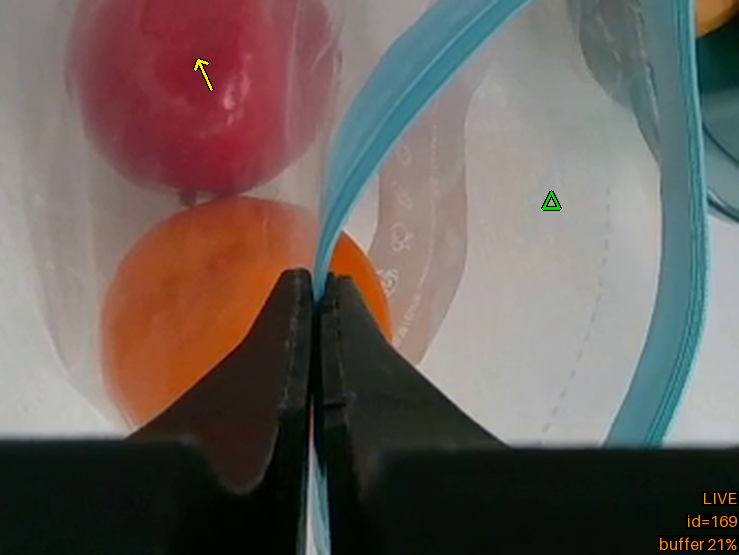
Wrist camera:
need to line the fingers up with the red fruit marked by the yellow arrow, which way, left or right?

left

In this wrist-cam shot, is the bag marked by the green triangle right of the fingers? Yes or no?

yes

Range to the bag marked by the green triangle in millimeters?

334mm

